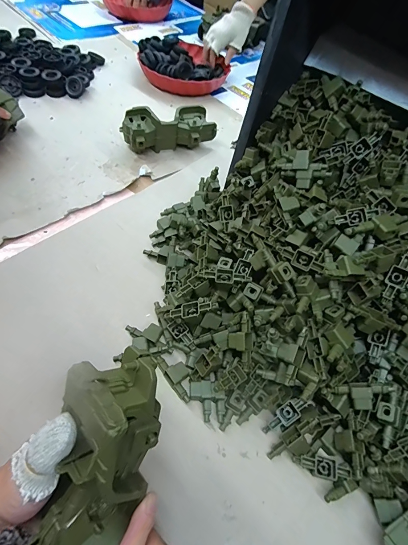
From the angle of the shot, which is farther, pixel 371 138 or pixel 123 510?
pixel 371 138

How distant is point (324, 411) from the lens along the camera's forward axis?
37.0 cm

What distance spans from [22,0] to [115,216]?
111.2 centimetres

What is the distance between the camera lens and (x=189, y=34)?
107.2 cm

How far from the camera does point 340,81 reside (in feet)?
1.40

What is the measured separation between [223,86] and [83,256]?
680 millimetres

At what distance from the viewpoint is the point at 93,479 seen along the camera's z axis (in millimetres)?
200

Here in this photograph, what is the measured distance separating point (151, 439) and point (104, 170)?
0.53 meters

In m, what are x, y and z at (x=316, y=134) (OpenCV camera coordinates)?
(0.157, -0.194, 0.437)

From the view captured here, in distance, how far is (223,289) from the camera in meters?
0.41

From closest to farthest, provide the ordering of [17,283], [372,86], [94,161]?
[372,86] → [17,283] → [94,161]

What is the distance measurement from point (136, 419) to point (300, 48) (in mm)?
490

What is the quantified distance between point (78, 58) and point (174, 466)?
94.9 centimetres

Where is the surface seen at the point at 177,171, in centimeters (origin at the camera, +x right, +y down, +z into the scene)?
(-5.4, -20.3, 62.9)

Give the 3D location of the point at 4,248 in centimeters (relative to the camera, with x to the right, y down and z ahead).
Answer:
(-30.1, -3.6, 47.1)

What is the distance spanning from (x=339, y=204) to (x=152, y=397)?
33.3cm

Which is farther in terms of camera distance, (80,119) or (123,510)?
(80,119)

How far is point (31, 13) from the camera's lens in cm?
100.5

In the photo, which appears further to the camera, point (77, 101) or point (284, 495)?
point (77, 101)

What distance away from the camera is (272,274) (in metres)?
0.38

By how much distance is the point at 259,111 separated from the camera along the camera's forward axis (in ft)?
1.49

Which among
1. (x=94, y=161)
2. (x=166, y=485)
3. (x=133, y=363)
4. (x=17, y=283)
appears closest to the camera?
(x=133, y=363)

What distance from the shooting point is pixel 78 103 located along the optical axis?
73.9cm
